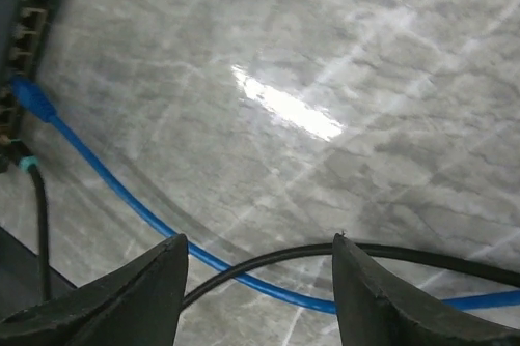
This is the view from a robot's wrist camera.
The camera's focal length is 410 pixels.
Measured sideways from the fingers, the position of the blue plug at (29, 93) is 14.2 centimetres left.
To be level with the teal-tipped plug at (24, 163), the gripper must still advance 10.5 centimetres.
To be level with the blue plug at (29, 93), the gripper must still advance 12.1 centimetres.
